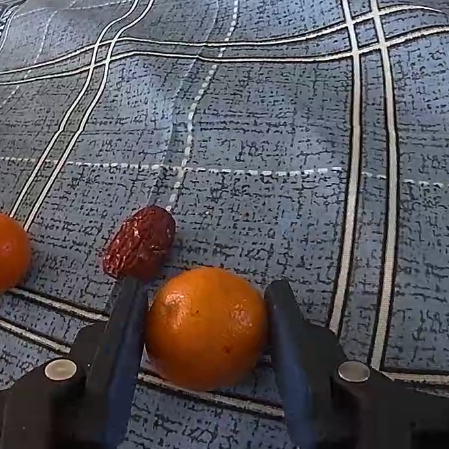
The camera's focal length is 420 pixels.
### I'm curious how wide the red date at (140, 241) is. Round it.
From the image, the width of the red date at (140, 241) is estimated at 2 cm.

### How long is the red date at (140, 241) in reality? Round it.
A ruler laid along the red date at (140, 241) would read about 3 cm.

### Find which of the plaid-covered counter at (447, 189) and the orange at (207, 327) lies farther from the camera.
Of the plaid-covered counter at (447, 189) and the orange at (207, 327), the one farther from the camera is the plaid-covered counter.

